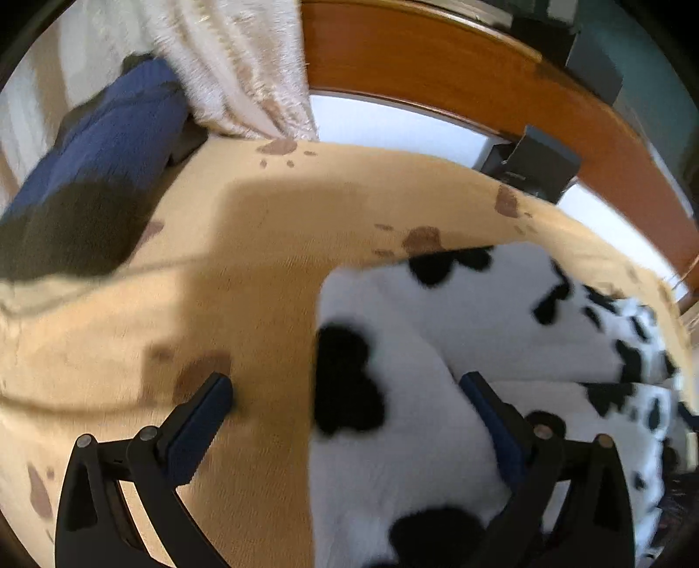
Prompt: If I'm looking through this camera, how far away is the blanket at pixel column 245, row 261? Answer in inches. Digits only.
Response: 5.8

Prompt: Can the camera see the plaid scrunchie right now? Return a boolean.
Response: False

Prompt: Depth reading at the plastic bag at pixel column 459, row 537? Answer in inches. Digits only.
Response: No plastic bag in this image.

